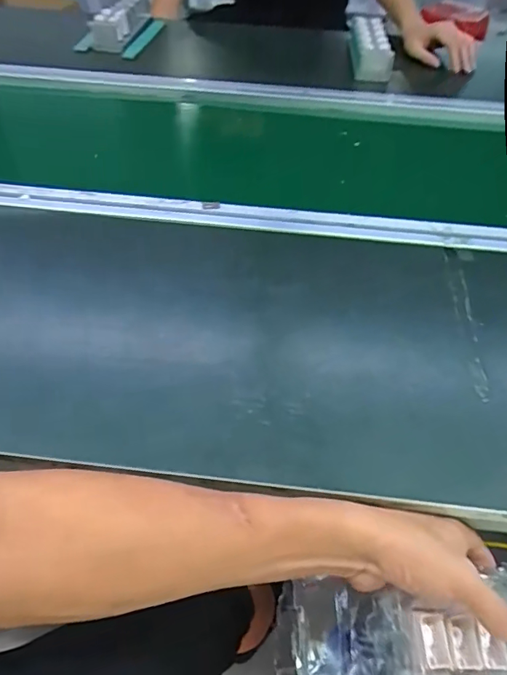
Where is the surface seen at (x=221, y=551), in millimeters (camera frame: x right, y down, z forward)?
(-20, 130, 280)

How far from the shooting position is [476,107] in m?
0.809

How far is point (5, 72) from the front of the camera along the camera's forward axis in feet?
2.548

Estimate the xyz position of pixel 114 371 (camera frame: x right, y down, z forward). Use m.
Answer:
(-0.258, 0.062, 0.853)

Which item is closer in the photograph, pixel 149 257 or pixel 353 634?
pixel 353 634

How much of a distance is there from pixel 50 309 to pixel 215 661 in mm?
531

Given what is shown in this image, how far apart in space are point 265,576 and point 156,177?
93.0 cm

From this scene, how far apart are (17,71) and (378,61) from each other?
614 mm

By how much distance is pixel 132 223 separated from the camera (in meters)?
0.549

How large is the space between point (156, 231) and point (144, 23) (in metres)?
0.649

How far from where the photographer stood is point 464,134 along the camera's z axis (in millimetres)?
848

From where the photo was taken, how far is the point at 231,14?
1.244 meters

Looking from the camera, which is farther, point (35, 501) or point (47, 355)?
point (47, 355)

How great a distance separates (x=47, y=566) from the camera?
0.238m

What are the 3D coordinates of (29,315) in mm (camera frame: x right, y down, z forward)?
(-358, -36, 734)

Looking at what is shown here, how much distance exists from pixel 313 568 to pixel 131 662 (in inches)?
9.40

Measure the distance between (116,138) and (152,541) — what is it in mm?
844

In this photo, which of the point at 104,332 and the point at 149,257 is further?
the point at 104,332

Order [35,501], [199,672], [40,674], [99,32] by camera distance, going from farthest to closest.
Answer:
[99,32] > [199,672] > [40,674] > [35,501]

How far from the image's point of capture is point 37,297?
701 mm

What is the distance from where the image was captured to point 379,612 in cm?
32.8

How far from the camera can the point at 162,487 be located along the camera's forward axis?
0.289m

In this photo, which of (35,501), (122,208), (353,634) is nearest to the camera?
(35,501)
